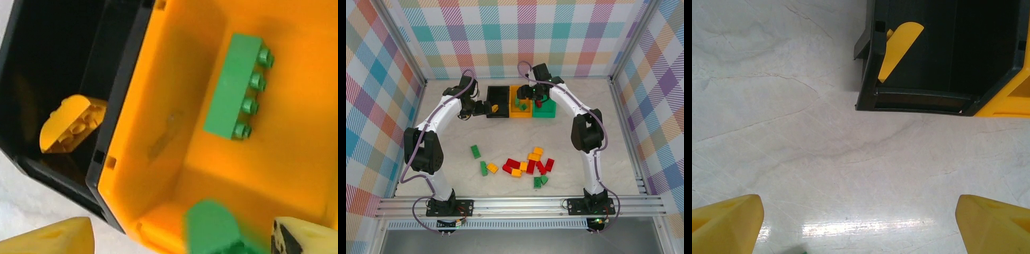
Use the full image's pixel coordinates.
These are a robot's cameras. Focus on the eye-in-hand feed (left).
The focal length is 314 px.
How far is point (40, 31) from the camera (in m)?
0.239
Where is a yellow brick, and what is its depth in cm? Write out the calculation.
Location: (71, 123)
Opposite edges: (42, 152), (95, 99)
Apparent size = √((95 − 42)² + (152 − 99)²) = 75 px
True size ≈ 6.3 cm
Depth = focal length × true size ÷ apparent size = 314 × 6.3 ÷ 75 = 26.4 cm
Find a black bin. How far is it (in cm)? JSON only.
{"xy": [21, 43], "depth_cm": 22.9}
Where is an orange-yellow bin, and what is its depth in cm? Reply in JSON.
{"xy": [308, 19], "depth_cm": 17.9}
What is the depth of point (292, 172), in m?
0.198
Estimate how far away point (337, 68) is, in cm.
19.3
